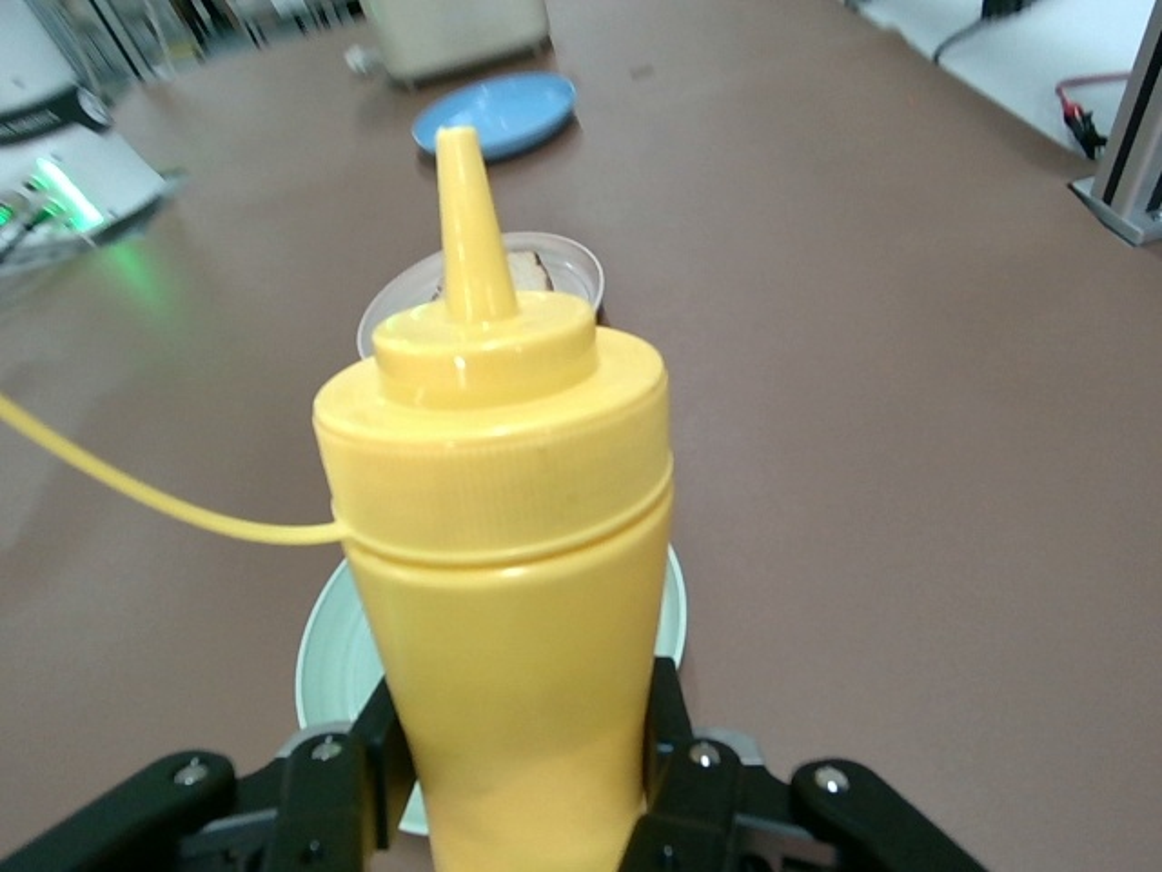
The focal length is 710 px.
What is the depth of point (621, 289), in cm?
56.2
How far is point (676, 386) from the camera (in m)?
0.473
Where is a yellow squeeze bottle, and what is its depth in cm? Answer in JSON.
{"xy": [498, 462], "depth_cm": 8.9}
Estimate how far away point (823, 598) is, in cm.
34.4
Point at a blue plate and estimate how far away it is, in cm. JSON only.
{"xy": [518, 109], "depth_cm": 85.2}
